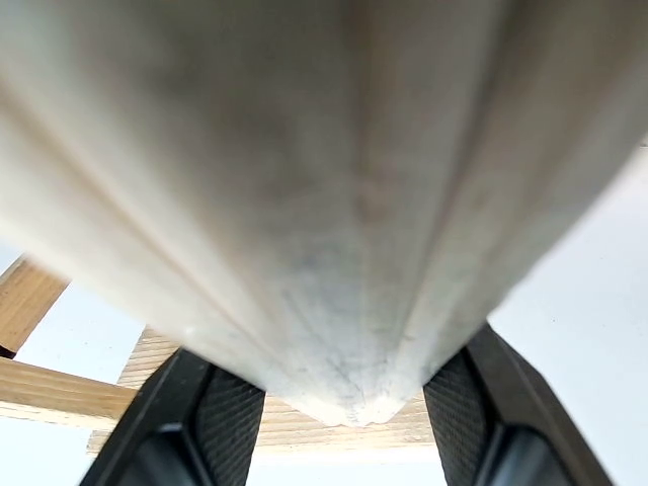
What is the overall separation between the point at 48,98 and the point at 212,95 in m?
0.020

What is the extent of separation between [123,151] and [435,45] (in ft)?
0.128

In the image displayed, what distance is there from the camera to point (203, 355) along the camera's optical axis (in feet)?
0.216

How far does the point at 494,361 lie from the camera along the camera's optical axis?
60 millimetres

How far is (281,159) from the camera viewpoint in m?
0.039

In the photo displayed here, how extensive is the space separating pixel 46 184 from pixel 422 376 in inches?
3.10

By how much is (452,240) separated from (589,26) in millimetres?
29

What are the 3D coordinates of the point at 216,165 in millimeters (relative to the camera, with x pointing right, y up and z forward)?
(-15, 12, 39)

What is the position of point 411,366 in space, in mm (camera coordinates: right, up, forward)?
(18, -23, 69)

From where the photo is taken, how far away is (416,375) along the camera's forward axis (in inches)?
2.85

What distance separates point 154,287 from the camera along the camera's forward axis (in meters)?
0.054

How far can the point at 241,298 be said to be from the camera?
0.175 ft

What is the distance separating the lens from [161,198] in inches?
1.66

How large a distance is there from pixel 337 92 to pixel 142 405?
6.1 centimetres

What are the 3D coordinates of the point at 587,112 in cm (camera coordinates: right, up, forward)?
(3.4, 2.0, 4.0)

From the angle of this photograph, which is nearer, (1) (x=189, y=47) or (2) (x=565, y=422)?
(1) (x=189, y=47)

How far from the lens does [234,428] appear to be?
0.068 meters

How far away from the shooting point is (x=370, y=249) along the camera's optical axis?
0.152ft
